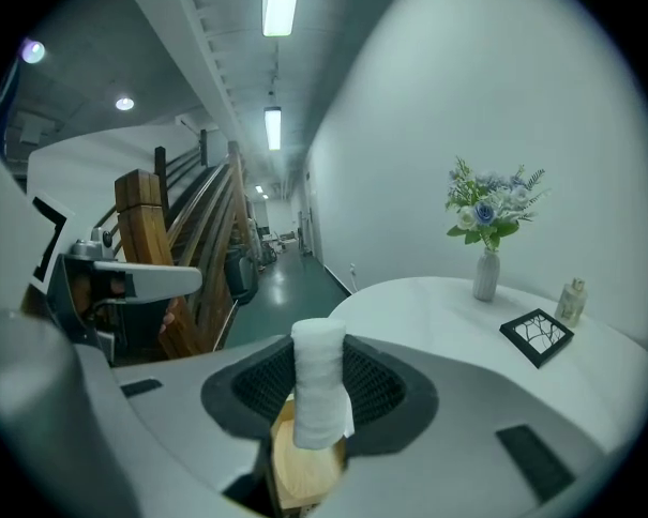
So which is further, pixel (213,264) or the small white roll at pixel (316,380)?
Answer: Pixel (213,264)
Which is farther away in this picture, pixel (231,171) or pixel (227,289)?
Answer: Pixel (231,171)
Distance from camera to pixel (316,253): does it exceed 27 feet? Write 1 for yes and 0 for no.
Answer: 0
From the camera, how far is pixel (275,131)?
Answer: 6.0 feet
Does pixel (311,244) appear deeper in the image than pixel (253,292)? Write 1 for yes and 0 for no.
Answer: 1
